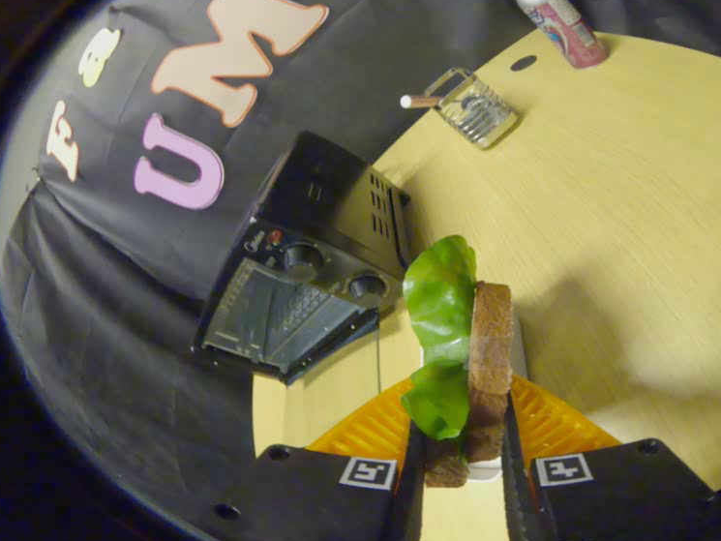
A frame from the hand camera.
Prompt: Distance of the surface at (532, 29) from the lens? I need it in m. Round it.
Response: 0.40 m

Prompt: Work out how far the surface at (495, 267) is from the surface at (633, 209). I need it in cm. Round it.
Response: 14 cm

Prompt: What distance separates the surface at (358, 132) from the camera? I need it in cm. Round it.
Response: 67 cm

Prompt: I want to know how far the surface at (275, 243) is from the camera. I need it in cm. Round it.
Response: 27 cm

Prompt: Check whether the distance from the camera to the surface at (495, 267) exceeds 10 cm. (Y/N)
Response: Y

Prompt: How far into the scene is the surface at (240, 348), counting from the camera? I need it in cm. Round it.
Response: 48 cm

